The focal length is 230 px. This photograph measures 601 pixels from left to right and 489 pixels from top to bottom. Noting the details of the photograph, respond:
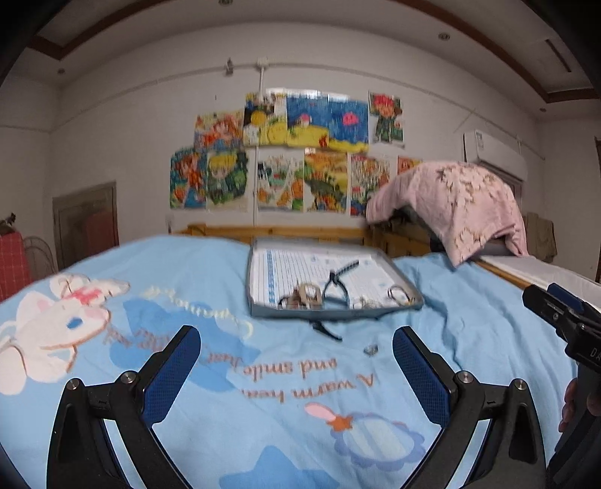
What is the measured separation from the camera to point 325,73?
1.077 m

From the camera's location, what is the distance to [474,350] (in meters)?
0.250

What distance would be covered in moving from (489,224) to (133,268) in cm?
95.6

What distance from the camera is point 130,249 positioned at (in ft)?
1.448

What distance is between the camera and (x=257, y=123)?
1.148m

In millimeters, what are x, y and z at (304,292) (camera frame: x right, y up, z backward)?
(13, -52, -396)

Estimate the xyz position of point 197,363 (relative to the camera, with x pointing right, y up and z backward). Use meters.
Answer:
(-0.111, -0.113, -0.225)

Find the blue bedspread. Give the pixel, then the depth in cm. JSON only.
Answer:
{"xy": [468, 331], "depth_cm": 28.8}

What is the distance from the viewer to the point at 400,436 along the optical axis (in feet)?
0.443

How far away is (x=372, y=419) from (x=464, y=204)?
66.9 cm

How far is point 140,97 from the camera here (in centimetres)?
101.0

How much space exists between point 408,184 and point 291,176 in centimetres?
67.8

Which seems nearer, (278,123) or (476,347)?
(476,347)

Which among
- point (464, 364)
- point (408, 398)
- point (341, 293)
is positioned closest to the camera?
point (408, 398)

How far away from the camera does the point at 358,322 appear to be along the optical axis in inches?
15.21

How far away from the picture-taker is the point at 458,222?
546mm

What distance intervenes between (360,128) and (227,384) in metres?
1.420

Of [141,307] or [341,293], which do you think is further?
[341,293]
